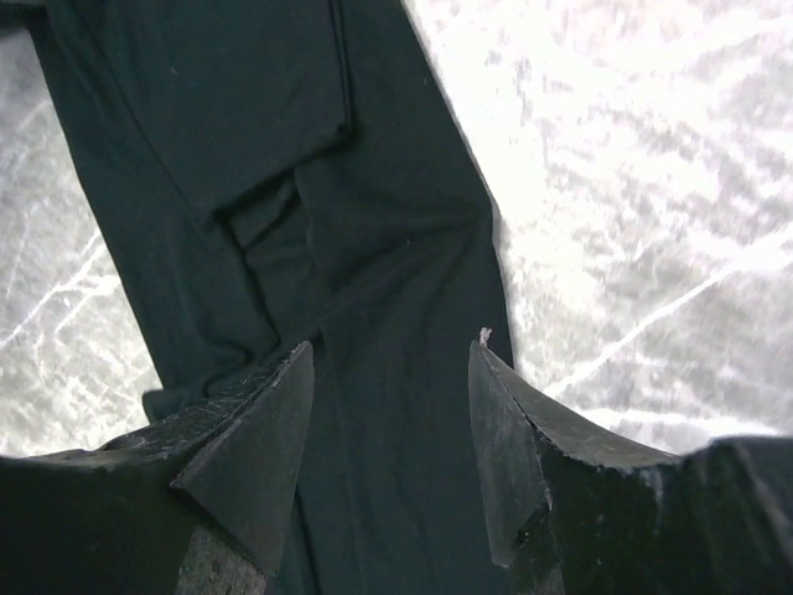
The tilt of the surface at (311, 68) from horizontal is 1°.
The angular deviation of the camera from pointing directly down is 23°.
